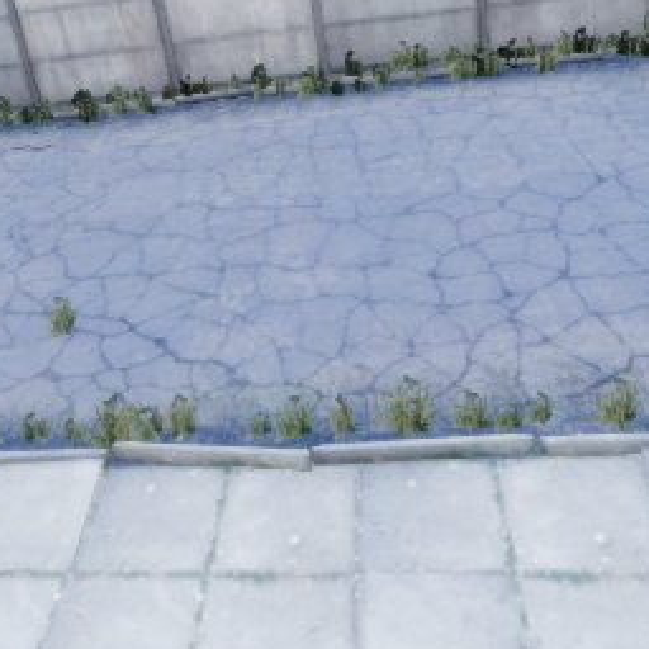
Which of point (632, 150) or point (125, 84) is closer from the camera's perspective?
point (632, 150)

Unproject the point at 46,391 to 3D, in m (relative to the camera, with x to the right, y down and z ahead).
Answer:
(-2.65, 0.58, 7.75)

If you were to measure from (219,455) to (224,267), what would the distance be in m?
3.09

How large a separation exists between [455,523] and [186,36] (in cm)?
1122

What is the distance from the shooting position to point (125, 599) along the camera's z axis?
19.1ft

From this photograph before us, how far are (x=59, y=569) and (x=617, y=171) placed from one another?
7.61m

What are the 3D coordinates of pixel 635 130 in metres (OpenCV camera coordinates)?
(4.11, -2.66, 10.92)

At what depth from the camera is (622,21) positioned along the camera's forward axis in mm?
13895

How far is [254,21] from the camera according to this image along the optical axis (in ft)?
46.4

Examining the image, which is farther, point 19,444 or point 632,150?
point 632,150

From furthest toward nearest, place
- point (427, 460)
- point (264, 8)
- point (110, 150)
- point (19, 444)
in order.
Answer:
point (264, 8)
point (110, 150)
point (19, 444)
point (427, 460)

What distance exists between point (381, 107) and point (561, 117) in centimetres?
281

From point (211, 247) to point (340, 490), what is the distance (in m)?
4.18

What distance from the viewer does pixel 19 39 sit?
47.5ft

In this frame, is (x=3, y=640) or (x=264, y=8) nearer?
(x=3, y=640)

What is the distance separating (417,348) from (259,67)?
27.2 feet

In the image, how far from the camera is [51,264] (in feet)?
32.1

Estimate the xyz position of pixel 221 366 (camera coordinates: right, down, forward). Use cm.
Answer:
(-99, 33, 776)

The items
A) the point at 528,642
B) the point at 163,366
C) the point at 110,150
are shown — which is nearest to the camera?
the point at 528,642

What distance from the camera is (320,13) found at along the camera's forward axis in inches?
549

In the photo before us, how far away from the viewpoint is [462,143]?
11281 millimetres

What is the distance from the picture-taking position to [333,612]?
18.4 ft

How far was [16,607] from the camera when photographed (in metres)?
5.86
